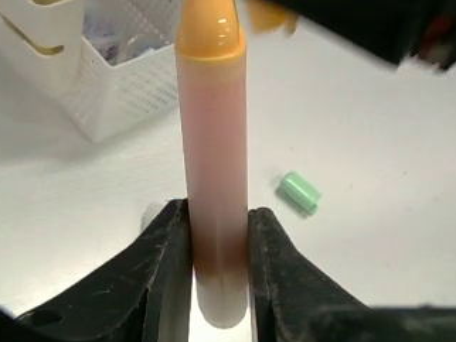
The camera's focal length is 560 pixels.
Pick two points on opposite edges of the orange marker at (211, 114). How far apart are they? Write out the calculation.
Real size: about 1.4 cm
Endpoints: (180, 114), (247, 114)
Size in pixels = 247 - 180 = 67 px
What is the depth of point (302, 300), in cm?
8.2
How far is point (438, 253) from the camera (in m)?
0.569
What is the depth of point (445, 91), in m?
0.754
